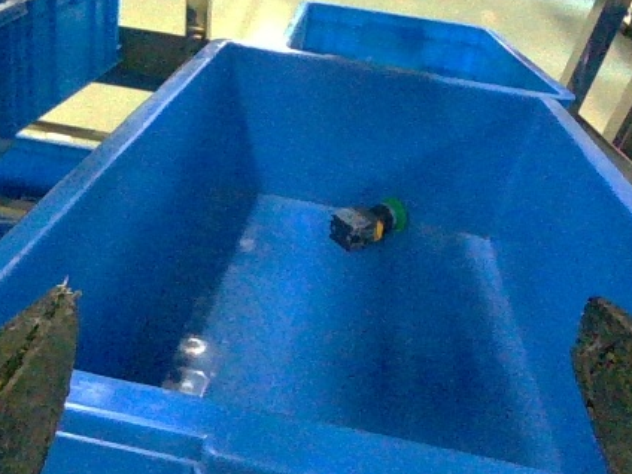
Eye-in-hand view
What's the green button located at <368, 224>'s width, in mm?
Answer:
Best guess: 40 millimeters.
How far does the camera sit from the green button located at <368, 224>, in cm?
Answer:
That's 60.3 centimeters.
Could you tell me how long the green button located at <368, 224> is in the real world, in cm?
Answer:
close to 8.7 centimeters
